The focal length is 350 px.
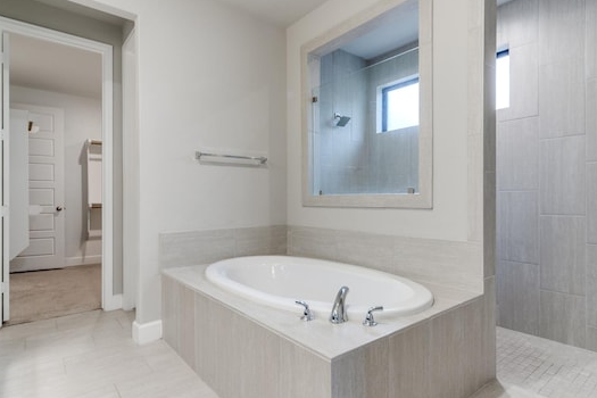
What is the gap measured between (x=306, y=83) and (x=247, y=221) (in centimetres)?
123

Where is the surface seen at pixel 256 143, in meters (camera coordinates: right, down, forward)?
(-0.34, -0.45, 2.88)

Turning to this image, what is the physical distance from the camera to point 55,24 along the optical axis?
280 centimetres

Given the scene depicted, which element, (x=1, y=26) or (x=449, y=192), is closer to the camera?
(x=449, y=192)

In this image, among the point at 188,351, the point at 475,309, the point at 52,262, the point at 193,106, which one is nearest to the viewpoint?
the point at 475,309

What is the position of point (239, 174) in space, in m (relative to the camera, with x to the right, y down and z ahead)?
(-0.46, -0.19, 2.80)

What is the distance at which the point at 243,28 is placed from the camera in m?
2.80

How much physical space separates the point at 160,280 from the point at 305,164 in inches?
53.9

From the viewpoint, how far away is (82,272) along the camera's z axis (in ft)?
15.2

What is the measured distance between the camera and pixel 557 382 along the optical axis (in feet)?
5.62

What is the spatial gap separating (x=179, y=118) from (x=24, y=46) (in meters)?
2.06

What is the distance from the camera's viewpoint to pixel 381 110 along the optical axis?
2.40m

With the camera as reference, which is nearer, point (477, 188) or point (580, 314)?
point (477, 188)

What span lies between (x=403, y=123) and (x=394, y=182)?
386mm

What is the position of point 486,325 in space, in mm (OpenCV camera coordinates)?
(938, 633, 1671)

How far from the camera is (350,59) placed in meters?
2.79

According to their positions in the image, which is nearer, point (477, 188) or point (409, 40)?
point (477, 188)

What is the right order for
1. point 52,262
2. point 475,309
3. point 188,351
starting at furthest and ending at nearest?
point 52,262 > point 188,351 > point 475,309

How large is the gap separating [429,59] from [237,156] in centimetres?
154

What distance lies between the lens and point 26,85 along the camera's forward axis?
4.60 meters

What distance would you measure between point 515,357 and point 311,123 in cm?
216

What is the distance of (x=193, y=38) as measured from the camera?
255 centimetres

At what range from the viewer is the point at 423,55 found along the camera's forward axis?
1943mm
